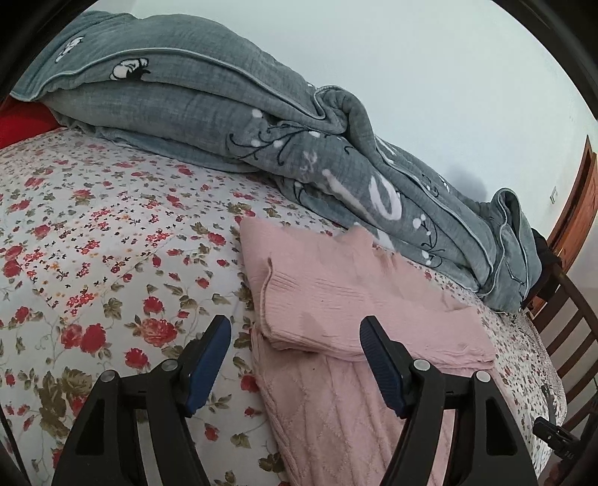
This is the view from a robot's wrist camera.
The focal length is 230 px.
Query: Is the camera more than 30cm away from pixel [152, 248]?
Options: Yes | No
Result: No
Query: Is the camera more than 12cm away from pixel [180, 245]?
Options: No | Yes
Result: Yes
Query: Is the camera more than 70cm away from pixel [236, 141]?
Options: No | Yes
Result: No
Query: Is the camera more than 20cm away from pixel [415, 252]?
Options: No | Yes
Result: Yes
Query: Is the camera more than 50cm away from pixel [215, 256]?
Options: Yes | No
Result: No
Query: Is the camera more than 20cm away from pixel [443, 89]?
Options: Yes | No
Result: Yes
